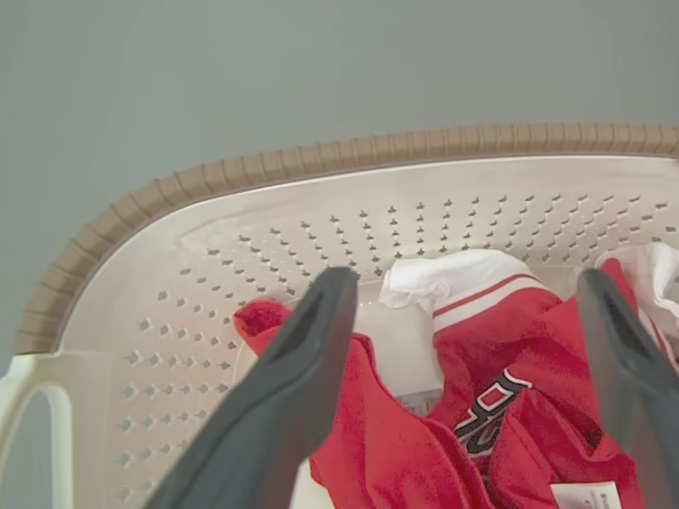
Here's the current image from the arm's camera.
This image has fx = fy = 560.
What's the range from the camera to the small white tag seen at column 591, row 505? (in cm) 21.4 cm.
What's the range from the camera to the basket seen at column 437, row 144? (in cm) 21.9 cm.
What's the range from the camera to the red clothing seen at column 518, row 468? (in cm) 22.2 cm.
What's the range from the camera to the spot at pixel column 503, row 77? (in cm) 38.7 cm.
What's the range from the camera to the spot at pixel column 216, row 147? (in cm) 39.8 cm.
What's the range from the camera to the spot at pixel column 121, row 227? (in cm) 22.1 cm.
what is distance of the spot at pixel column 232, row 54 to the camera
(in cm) 41.3 cm.
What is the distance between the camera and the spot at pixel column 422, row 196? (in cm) 25.6 cm.
